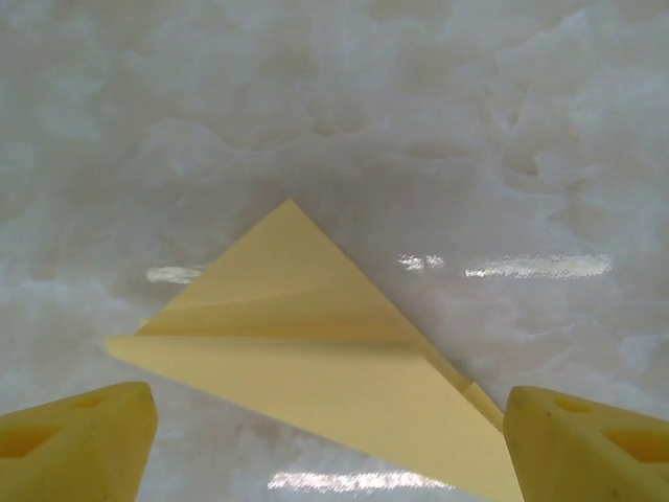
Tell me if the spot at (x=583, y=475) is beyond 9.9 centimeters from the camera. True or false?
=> false
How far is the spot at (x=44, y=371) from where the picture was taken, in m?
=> 0.167 meters
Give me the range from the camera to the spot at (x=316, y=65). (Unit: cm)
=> 15.6 centimeters
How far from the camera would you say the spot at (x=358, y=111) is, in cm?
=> 15.7 centimeters
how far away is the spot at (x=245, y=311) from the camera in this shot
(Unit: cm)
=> 14.0 centimeters
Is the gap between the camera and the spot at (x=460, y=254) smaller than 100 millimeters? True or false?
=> false
